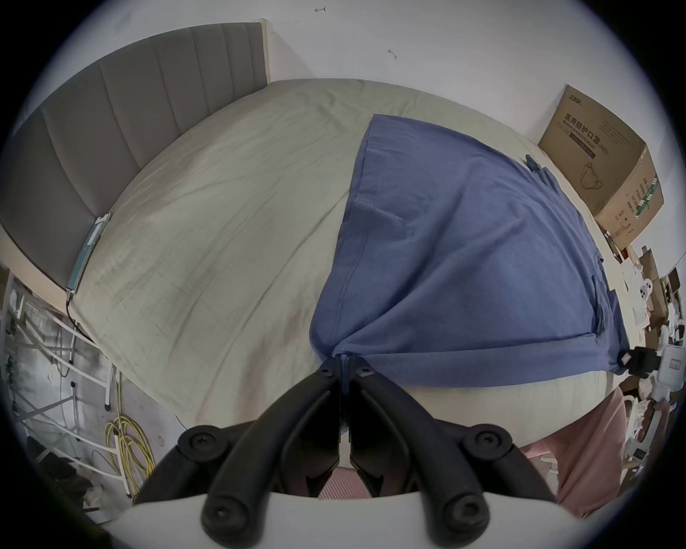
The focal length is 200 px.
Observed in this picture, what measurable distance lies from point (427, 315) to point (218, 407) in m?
0.176

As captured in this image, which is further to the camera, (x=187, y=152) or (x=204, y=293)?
(x=187, y=152)

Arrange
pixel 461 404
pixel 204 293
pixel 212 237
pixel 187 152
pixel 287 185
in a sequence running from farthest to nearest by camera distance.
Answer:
pixel 187 152 → pixel 287 185 → pixel 212 237 → pixel 204 293 → pixel 461 404

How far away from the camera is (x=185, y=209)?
200mm

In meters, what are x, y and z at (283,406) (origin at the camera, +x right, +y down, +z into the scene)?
(-0.022, 0.049, 0.063)

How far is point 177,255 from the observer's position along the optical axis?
0.548 feet

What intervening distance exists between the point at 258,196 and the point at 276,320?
0.147 m

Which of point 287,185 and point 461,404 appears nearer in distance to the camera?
point 461,404

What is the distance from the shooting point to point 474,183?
0.806 feet

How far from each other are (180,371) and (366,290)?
0.550 feet

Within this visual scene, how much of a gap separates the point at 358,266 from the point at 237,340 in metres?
0.113

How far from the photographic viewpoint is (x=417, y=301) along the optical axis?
0.511 ft

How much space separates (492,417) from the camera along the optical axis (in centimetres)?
11.2

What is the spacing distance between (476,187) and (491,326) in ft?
0.693

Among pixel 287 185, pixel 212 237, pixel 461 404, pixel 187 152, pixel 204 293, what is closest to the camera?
pixel 461 404

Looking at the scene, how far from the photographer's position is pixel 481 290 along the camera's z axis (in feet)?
0.540

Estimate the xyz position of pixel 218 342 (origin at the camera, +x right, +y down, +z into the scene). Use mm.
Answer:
(-96, 52, 132)

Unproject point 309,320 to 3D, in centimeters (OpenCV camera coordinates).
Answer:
(-2.4, 3.3, 14.5)

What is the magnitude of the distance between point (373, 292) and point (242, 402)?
12.9 centimetres

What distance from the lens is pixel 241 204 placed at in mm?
201

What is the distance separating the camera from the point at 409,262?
0.169 metres

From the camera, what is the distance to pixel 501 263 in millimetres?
179

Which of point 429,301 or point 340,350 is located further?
point 429,301
